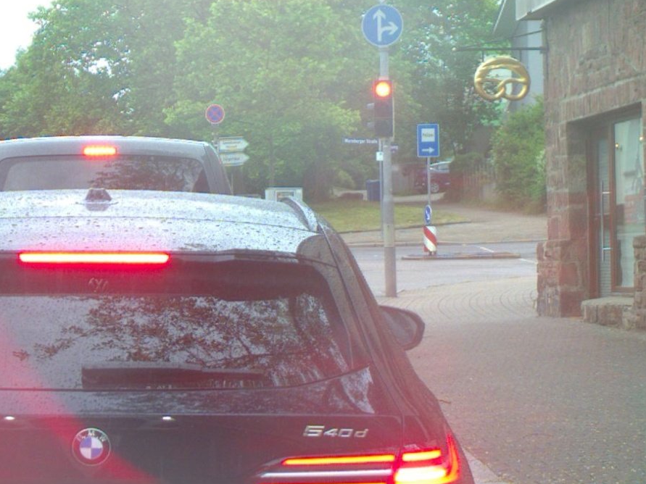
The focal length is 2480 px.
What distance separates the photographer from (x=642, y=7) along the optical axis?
2358 cm

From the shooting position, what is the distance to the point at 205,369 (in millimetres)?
5292

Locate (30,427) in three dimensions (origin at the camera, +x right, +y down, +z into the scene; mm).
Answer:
(-621, 393, 5248)

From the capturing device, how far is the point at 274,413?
17.4 ft

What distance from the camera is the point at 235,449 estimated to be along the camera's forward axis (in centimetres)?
529

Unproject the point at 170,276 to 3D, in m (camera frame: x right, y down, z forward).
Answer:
(-0.33, 0.08, 5.44)

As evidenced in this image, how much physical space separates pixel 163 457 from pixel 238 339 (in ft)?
0.98

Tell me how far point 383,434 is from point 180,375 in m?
0.46

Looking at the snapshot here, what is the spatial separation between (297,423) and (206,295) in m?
0.35

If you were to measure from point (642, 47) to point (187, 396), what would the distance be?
18.6 metres

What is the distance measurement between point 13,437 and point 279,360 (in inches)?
23.2

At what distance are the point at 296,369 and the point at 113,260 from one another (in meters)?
0.45

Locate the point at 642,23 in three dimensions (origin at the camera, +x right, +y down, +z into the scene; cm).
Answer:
(301, -205, 2366)

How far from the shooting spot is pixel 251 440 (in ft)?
17.3

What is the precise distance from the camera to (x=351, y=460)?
5.32m

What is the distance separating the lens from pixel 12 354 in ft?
17.3

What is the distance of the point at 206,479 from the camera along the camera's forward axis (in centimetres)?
529

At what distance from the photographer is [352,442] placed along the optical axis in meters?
5.34
